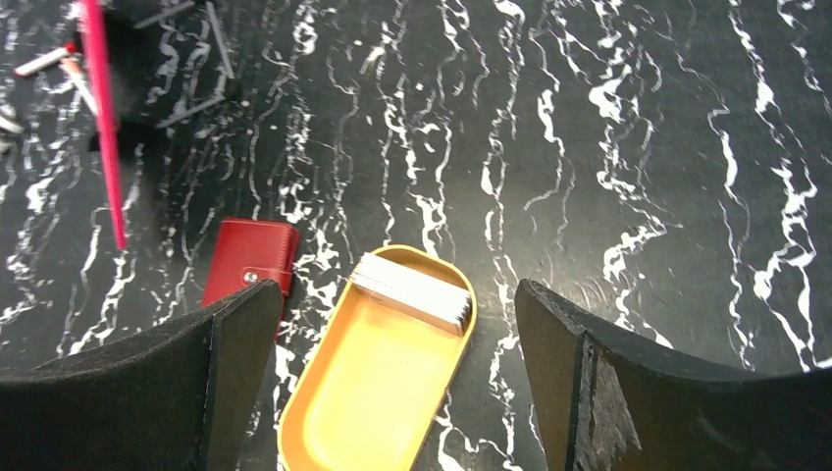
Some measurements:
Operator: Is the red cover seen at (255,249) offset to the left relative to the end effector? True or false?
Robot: true
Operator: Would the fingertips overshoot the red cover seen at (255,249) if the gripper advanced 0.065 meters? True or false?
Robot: false
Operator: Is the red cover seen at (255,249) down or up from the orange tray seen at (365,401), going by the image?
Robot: up
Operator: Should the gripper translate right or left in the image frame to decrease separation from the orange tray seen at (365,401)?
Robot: left
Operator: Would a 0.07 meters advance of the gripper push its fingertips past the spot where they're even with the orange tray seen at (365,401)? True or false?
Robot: true
